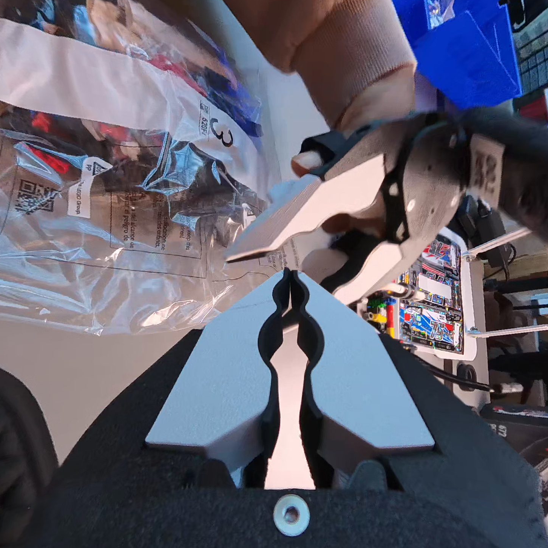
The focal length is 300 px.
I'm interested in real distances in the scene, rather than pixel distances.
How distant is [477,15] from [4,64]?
88.0 centimetres

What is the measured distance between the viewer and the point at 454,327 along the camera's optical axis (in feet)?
1.490

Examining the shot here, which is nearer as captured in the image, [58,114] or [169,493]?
[169,493]

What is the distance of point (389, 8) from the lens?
0.222m

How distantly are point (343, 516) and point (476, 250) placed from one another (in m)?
0.568

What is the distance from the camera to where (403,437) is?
0.061 m

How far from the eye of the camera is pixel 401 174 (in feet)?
0.583

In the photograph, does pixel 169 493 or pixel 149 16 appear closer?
pixel 169 493

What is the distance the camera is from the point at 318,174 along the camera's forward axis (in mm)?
163

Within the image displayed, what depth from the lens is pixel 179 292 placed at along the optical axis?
0.754 ft

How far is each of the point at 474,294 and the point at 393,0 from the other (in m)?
0.495

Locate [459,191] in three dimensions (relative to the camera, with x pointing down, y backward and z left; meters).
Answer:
(-0.055, -0.204, -0.127)

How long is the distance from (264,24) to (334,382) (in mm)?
268

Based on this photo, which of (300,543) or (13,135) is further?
(13,135)

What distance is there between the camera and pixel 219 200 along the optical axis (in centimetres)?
26.7

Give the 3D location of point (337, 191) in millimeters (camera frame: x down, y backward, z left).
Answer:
(-43, -167, -35)

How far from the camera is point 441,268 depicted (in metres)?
0.472

